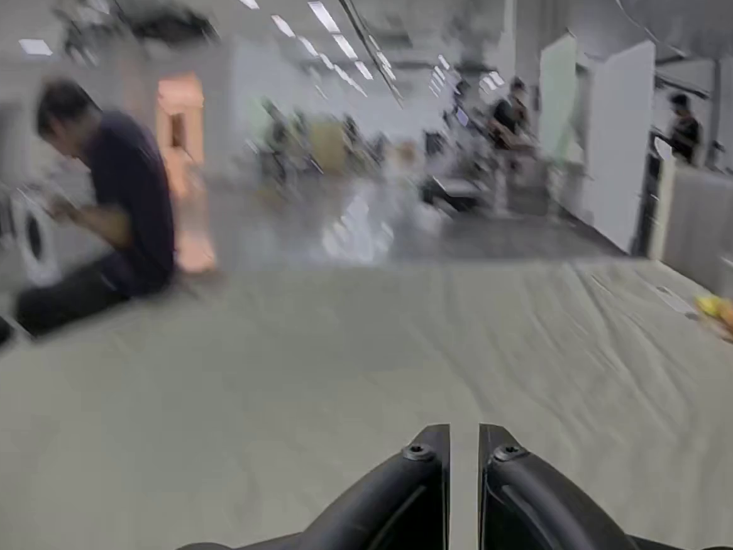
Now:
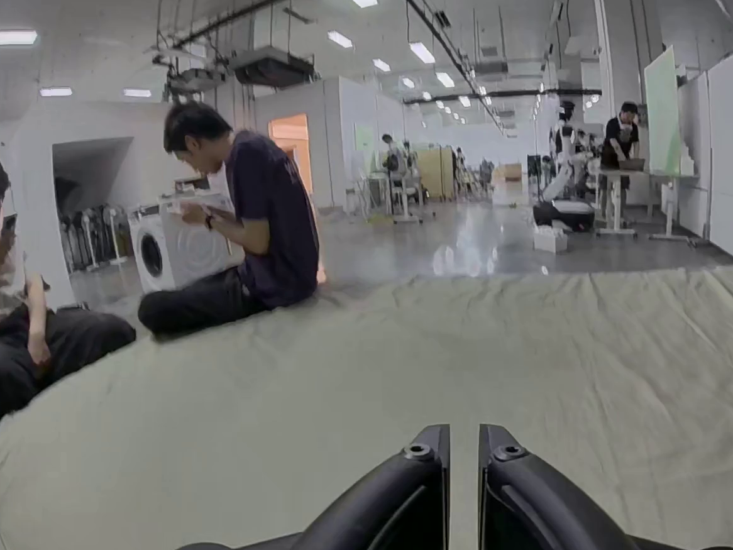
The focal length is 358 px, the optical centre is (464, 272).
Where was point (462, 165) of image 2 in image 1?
[355, 137]
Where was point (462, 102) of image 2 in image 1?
[360, 70]
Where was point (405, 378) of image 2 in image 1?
[238, 381]
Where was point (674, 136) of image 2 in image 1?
[566, 123]
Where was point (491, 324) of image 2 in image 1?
[332, 320]
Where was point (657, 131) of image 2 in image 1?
[550, 116]
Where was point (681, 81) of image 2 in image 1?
[580, 69]
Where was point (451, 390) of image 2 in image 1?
[277, 394]
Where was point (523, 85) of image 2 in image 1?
[423, 58]
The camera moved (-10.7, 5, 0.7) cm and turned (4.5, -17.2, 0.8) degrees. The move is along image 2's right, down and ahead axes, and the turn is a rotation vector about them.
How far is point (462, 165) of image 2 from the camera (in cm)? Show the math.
In image 1: (355, 137)
Lens distortion: too large to triangulate
Depth by eye ≈ 662.6 cm
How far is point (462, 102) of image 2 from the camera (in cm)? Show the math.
In image 1: (360, 70)
Lens distortion: too large to triangulate
Depth by eye ≈ 662.2 cm
